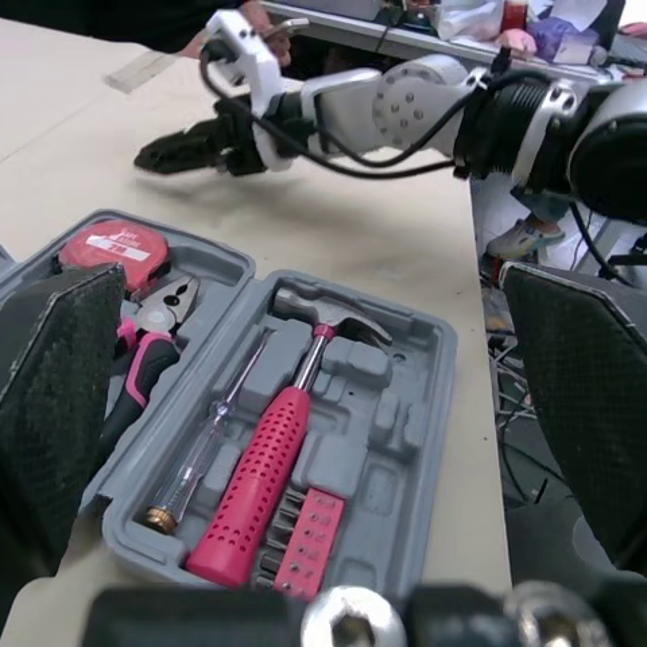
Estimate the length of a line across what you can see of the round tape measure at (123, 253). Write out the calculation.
Physical size: about 5.7 cm
Edge pixels: (76, 235), (159, 268)
Size in the image = sqrt((159 - 76)^2 + (268 - 235)^2) = 89 px
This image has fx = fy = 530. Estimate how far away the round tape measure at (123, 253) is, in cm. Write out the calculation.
Depth = focal length * physical size / size in the image = 530 * 5.7 / 89 = 33.9 cm
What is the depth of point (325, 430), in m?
0.255
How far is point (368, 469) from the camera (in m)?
0.244
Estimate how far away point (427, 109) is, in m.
0.350
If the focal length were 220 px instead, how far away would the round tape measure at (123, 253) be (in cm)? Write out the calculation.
Depth = focal length * physical size / size in the image = 220 * 5.7 / 89 = 14.1 cm
